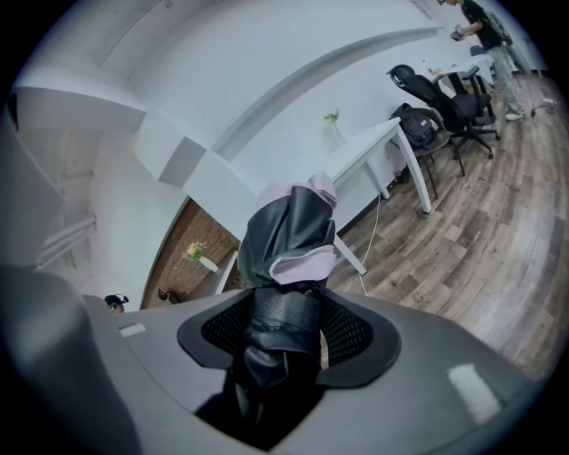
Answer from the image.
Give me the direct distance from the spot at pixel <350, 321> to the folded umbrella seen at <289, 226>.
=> The distance is about 0.079 m.
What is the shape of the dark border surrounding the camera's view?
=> Rounded, roughly circular
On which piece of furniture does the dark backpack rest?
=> On a chair
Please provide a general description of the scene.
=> The photo shows a fisheye view of a bright indoor room with white walls and a wood-patterned floor, with a grey gripper and a dark folded item with pale pink edges in the foreground. White tables, a black office chair and a backpack are visible behind it. A person in a dark top stands in the upper right.
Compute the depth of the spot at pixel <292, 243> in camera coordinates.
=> It's about 0.101 m away.
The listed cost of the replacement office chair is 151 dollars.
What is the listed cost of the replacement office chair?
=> 151 dollars
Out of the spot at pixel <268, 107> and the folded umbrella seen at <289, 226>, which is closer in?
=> The folded umbrella seen at <289, 226> is nearer the lens.
